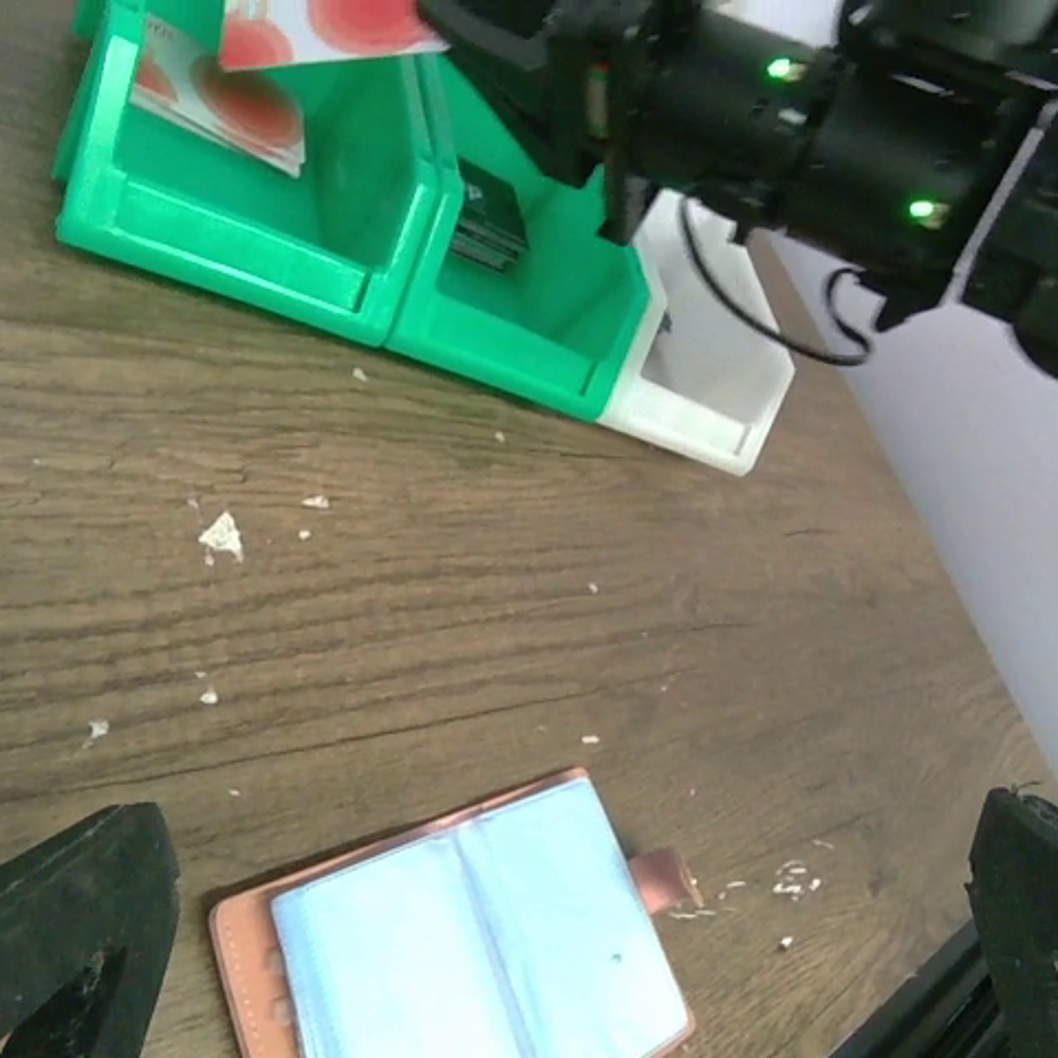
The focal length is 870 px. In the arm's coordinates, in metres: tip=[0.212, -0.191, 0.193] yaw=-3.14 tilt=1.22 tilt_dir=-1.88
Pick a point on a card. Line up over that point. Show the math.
Card: pixel (243, 111)
Spot straight below the gripper: (89, 1051)
Offset right in the image: about -0.059 m (measured in the arm's xy plane; from this camera angle, the point appears right of the landing spot)
Offset up in the image: about 0.366 m
Image right, in the arm's axes = (cos(yaw), sin(yaw)) = (cos(-3.14), sin(-3.14)) = (-1.000, -0.002)
Image up, in the arm's axes = (-sin(yaw), cos(yaw)) = (0.002, -1.000)
Move = offset right * image right + offset up * image up = -0.059 * (-1.000, -0.002) + 0.366 * (0.002, -1.000) = (0.060, -0.366) m
Target = tip + move = (0.212, -0.191) + (0.060, -0.366) = (0.272, -0.557) m
Distance to move = sqrt(0.060^2 + (-0.366)^2) = 0.371 m
Already lined up (within 0.02 m)? 0.371 >= 0.02, so no
